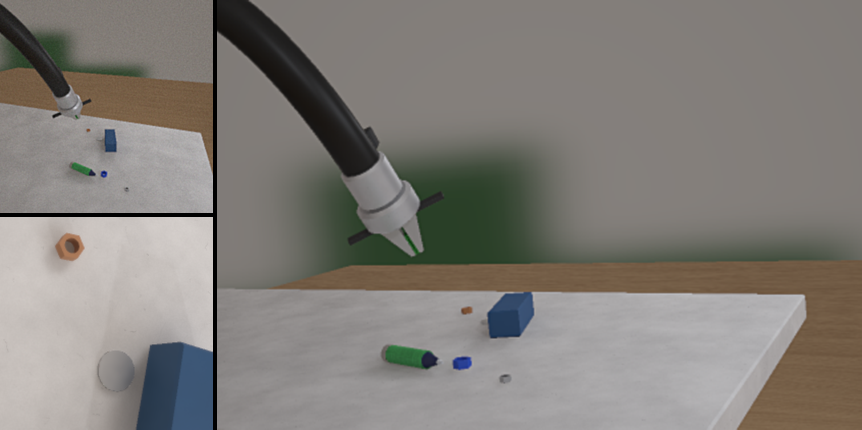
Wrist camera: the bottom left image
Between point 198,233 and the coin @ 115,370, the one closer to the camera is the coin @ 115,370.
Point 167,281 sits 27.0 centimetres from the camera.
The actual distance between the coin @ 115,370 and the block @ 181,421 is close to 4.3 centimetres.
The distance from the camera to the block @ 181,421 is 22.7 centimetres.
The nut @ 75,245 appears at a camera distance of 24.0 centimetres.
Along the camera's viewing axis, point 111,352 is 24.5 centimetres out.
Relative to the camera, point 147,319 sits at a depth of 26.0 centimetres.
